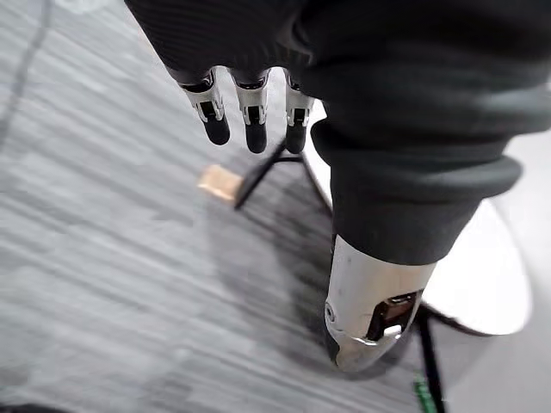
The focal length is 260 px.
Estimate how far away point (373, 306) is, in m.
0.14
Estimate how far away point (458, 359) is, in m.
0.83
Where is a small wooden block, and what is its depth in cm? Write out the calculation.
Location: (217, 181)
Opposite edges: (203, 173), (236, 190)
Apparent span = sqrt((236 - 203)^2 + (190 - 173)^2) = 37 px
Actual span ≈ 12.1 cm
Depth = focal length * actual span / apparent span = 260 * 12.1 / 37 = 85.0 cm
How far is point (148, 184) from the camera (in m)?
0.75
